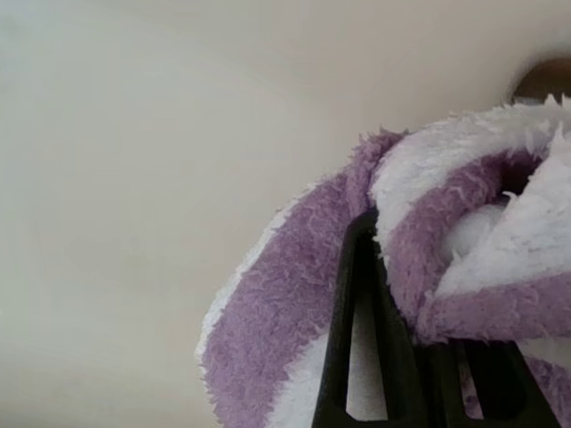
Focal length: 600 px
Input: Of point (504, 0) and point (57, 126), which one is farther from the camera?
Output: Point (57, 126)
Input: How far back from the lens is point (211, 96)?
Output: 230 millimetres
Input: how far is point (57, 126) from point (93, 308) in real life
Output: 74 millimetres
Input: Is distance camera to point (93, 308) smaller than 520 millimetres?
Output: Yes
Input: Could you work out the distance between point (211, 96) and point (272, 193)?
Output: 43 millimetres
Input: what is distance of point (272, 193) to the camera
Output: 221 millimetres
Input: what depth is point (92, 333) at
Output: 250 millimetres
